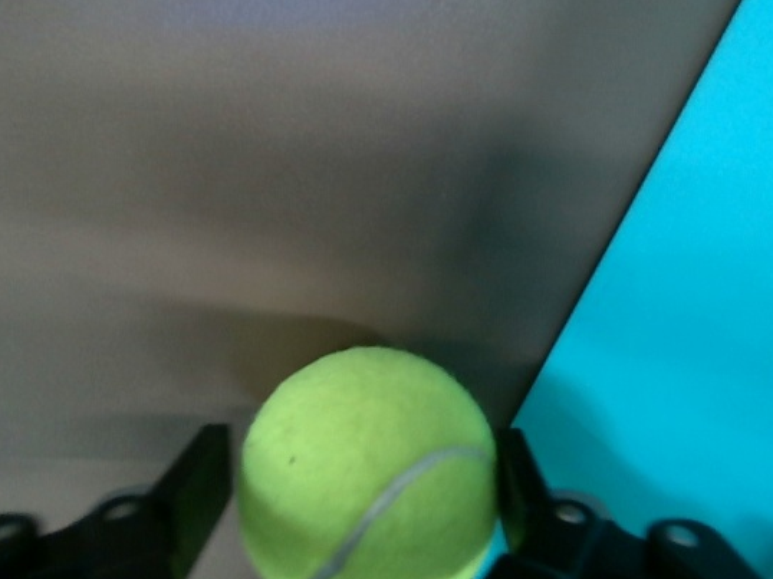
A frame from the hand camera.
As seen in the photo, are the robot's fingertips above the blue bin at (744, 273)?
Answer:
no
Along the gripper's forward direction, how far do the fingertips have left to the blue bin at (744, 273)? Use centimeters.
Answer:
4.2
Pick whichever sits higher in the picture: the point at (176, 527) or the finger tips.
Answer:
the finger tips
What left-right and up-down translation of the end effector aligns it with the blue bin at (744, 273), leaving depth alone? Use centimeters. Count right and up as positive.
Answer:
+13.6, +4.5
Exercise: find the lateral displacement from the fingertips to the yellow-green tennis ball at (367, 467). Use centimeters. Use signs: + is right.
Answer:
+0.3
